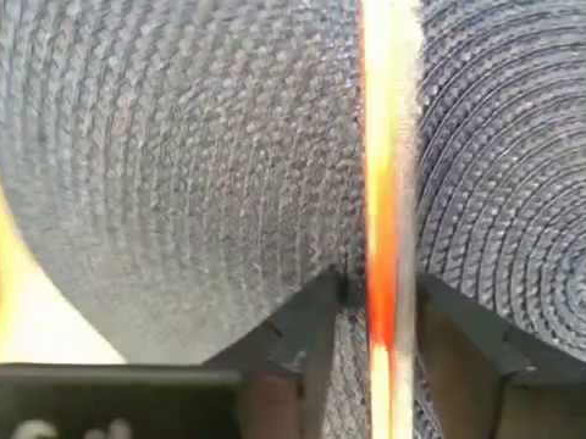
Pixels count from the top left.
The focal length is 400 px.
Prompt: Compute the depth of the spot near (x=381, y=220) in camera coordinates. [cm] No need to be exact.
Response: 10 cm

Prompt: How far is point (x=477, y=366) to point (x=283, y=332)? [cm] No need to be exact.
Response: 3 cm

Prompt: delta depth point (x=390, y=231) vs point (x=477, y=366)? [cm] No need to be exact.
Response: 3 cm

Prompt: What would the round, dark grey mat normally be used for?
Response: It looks like a placemat, which is normally set under dishes to protect a table.

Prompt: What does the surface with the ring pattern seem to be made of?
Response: It seems to be made of woven or braided strands.

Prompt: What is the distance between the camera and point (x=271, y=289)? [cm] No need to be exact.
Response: 11 cm

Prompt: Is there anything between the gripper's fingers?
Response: Yes, a long, thin, orange and whitish strip-like object is between the fingers, though it's too blurry to say exactly what it is.

